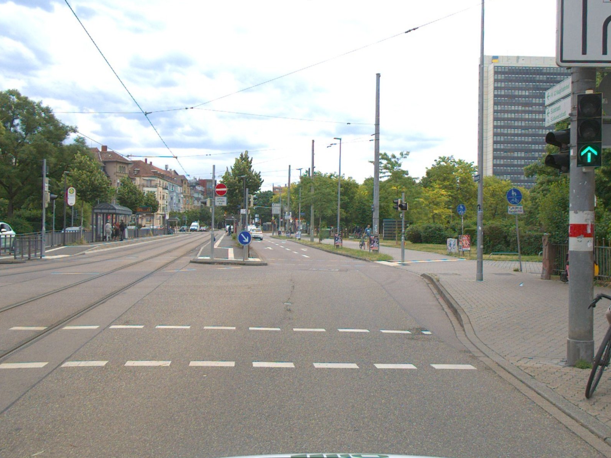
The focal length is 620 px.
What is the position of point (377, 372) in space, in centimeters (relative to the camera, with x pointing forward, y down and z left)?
(686, 152, -79)

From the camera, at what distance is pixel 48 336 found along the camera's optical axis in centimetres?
864

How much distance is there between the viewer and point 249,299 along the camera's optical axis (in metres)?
13.8

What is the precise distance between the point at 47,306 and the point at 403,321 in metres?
6.82

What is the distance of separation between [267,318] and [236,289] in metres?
5.49

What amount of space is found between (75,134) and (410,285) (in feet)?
172

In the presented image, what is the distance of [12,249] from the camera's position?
30.8 metres

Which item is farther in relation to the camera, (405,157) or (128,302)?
(405,157)

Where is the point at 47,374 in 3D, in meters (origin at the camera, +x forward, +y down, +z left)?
(6.44, 1.44, 2.69)

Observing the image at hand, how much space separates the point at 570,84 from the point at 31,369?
7041 mm

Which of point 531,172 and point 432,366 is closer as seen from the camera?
point 432,366

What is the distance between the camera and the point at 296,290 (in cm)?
1627

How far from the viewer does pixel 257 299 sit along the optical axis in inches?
545

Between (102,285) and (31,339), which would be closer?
(31,339)

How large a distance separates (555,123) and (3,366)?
24.3ft

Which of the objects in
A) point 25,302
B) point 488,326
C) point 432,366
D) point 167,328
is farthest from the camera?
point 25,302

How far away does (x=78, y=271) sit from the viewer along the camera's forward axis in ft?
70.2

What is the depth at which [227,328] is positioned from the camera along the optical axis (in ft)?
31.2

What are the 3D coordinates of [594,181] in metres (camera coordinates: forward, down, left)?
(36.22, -2.69, -17.00)

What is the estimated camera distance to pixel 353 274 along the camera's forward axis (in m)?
23.7

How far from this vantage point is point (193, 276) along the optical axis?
19.9m

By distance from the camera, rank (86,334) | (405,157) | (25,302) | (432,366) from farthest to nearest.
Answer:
(405,157), (25,302), (86,334), (432,366)

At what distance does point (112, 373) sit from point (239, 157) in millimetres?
39024
